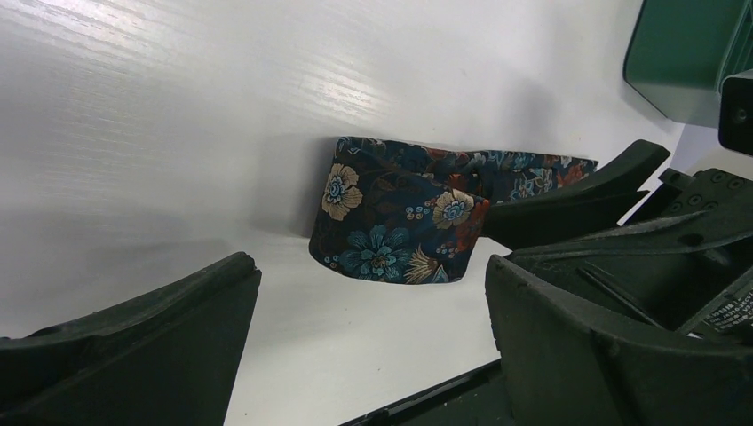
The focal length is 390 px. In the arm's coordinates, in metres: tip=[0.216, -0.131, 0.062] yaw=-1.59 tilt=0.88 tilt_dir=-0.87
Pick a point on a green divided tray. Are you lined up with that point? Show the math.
Green divided tray: pixel (691, 44)
Where the gripper would land if lowered vertically: (330, 239)
Offset right in the picture ≈ 0.396 m
Offset up in the picture ≈ 0.096 m
Picture right, in the arm's axes = (cos(yaw), sin(yaw)) = (cos(-1.59), sin(-1.59)) = (-0.019, -1.000)
Picture up, in the arm's axes = (-sin(yaw), cos(yaw)) = (1.000, -0.019)
Move = offset right * picture right + offset up * picture up = 0.396 * (-0.019, -1.000) + 0.096 * (1.000, -0.019) = (0.088, -0.398) m
Target = tip + move = (0.216, -0.131) + (0.088, -0.398) = (0.304, -0.529) m
Distance to move = sqrt(0.088^2 + (-0.398)^2) = 0.408 m
Lined up (within 0.02 m)? 0.408 >= 0.02, so no
